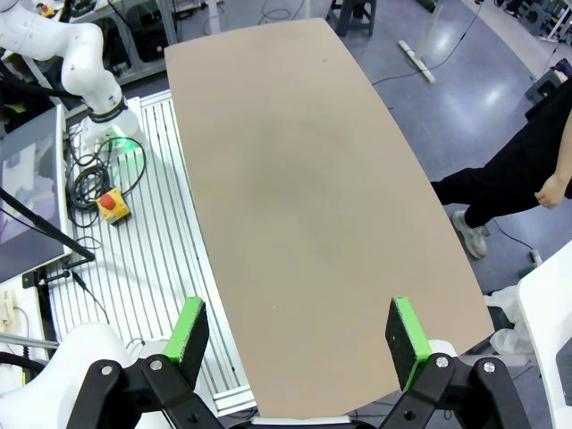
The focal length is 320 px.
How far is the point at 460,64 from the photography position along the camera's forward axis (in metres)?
2.365

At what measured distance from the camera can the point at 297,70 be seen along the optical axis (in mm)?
937

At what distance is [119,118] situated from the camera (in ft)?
2.874

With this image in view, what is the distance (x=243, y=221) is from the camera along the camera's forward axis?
74.5 centimetres

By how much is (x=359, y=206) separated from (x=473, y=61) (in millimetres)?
2697

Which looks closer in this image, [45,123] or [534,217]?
[45,123]

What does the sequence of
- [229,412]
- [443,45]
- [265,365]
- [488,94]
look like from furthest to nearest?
[443,45] > [488,94] > [229,412] > [265,365]

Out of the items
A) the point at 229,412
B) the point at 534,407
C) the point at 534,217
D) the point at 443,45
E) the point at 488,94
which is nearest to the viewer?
the point at 229,412

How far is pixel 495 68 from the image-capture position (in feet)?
7.971

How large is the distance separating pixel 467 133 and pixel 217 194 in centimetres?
204.0

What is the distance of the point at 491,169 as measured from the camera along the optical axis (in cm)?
109.8

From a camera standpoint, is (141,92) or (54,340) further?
(141,92)

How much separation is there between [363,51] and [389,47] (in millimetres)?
264

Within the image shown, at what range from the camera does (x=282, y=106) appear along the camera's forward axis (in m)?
0.877

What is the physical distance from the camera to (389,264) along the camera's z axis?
0.726 m

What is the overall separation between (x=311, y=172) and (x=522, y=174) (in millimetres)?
800

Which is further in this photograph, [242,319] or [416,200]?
[416,200]

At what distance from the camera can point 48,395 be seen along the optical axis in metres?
0.299

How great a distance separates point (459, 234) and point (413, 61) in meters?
1.461

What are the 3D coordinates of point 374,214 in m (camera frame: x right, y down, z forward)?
(0.209, -0.017, 0.770)

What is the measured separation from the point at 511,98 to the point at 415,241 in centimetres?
256.9

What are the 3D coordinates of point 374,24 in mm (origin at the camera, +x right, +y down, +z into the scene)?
(781, -1777, 2466)

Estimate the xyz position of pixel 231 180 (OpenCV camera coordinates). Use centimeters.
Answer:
(-13.8, -10.3, 78.2)
